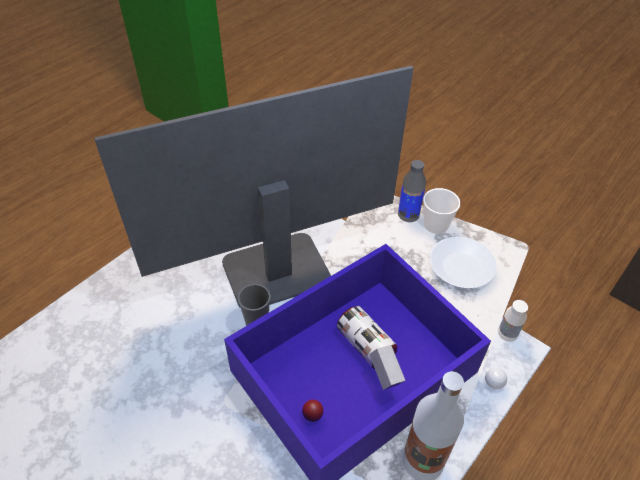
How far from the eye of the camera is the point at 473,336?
1135 millimetres

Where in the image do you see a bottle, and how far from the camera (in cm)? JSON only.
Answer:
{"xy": [412, 193], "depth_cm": 140.2}

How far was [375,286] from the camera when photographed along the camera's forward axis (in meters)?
1.340

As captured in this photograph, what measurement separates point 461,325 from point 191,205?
1.855 feet

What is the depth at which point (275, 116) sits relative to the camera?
1.044 metres

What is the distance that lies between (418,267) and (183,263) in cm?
53.4

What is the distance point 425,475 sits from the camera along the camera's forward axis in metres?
1.037

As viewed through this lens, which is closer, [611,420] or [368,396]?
[368,396]

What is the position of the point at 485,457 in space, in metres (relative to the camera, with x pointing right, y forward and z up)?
(0.568, 2.041, -0.746)

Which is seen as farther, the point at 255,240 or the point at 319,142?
the point at 255,240

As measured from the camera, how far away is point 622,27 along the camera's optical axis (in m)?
3.969

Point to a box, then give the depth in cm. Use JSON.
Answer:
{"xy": [387, 367], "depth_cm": 110.2}

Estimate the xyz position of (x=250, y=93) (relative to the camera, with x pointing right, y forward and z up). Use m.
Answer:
(-0.399, 3.417, 0.841)

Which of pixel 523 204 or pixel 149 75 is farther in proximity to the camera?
pixel 149 75

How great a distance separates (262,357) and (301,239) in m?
0.324

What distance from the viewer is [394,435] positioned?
1.107 m

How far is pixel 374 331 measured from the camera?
3.885 feet

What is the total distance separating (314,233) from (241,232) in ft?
0.882

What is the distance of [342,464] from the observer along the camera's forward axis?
1013 millimetres
